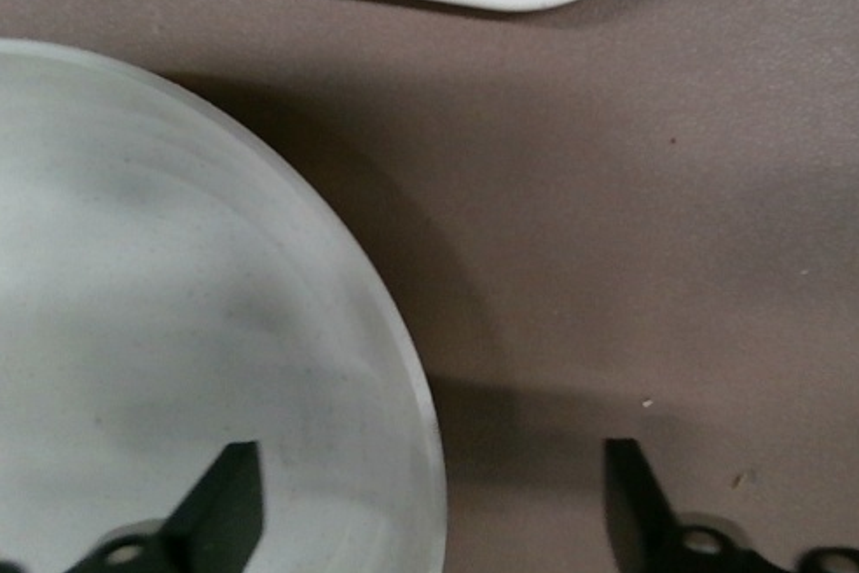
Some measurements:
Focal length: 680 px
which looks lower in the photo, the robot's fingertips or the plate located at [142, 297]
the robot's fingertips
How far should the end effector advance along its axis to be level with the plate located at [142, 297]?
1.7 cm
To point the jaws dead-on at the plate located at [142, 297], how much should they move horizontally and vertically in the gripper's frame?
7.7 cm left, 3.6 cm up
